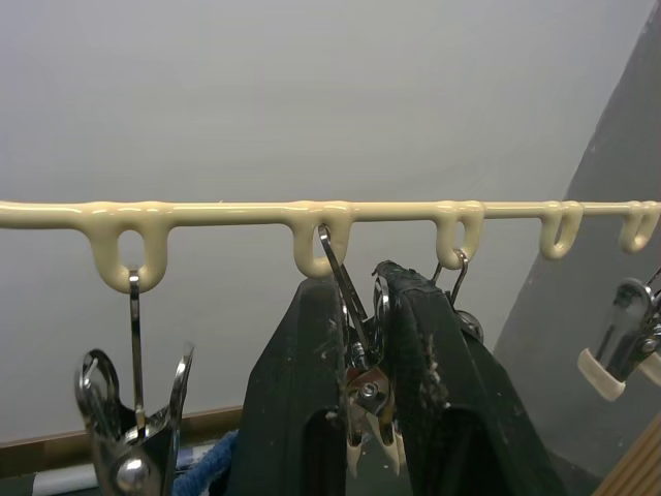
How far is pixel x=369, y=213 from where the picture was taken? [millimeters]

111

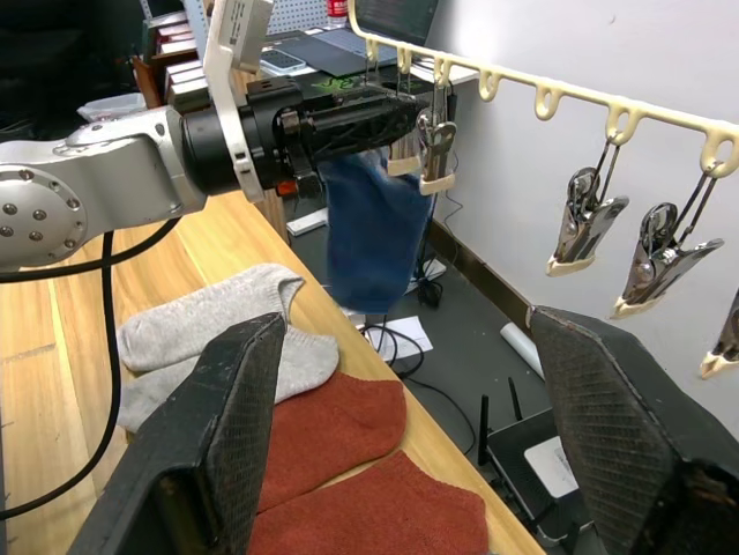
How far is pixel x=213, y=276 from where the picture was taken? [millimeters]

480

